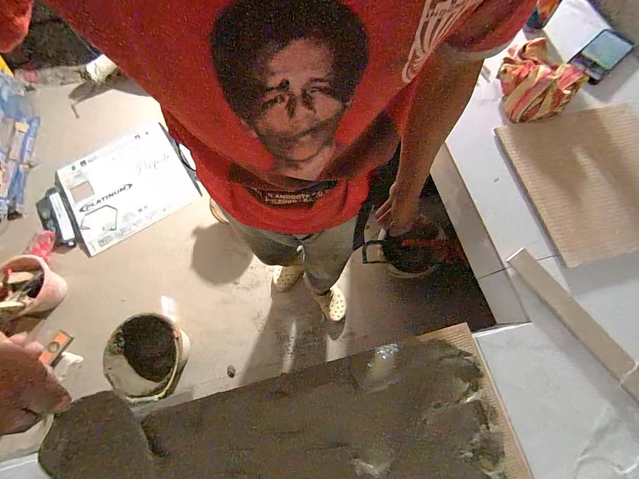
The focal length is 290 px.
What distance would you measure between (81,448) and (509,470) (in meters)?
0.543

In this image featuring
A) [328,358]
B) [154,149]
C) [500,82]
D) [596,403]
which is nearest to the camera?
[596,403]

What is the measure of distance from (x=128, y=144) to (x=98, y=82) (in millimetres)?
493

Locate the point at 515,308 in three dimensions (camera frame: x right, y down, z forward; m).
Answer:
(0.336, 0.118, 0.491)

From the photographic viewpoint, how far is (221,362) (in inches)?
48.40

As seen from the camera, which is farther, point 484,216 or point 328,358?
point 328,358

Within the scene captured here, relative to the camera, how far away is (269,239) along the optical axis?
2.000 feet

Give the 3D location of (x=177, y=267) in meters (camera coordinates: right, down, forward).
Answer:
(-0.676, 0.134, 1.362)

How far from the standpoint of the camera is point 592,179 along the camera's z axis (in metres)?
0.548

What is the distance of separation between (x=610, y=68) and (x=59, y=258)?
2.073 m

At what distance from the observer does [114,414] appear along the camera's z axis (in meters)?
0.368

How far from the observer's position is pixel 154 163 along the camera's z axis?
5.093 feet

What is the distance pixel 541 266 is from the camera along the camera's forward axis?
0.482 m

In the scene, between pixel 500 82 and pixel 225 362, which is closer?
pixel 500 82

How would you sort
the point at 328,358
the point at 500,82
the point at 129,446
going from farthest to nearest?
1. the point at 328,358
2. the point at 500,82
3. the point at 129,446

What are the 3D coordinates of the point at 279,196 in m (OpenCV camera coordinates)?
(-0.058, -0.064, 0.419)

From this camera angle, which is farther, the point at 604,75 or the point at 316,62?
the point at 604,75

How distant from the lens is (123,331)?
1.083 m

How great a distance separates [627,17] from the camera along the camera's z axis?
2.099 feet

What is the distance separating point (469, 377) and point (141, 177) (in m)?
1.702

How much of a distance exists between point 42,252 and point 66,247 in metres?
0.103

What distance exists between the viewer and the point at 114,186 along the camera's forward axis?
151.2cm

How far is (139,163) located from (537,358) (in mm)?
1830
